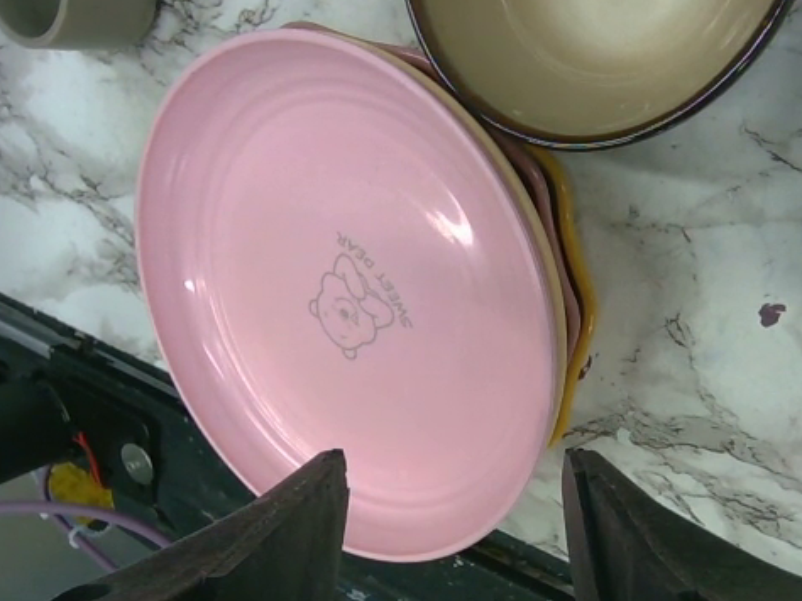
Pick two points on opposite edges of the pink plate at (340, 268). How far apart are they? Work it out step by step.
Physical span ≈ 19.1 cm
Edge pixels: (223, 46), (471, 543)
Span in pixels = √((471 - 223)² + (543 - 46)²) = 555 px
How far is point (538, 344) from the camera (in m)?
0.21
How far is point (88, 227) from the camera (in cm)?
39.4
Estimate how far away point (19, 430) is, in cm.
42.5
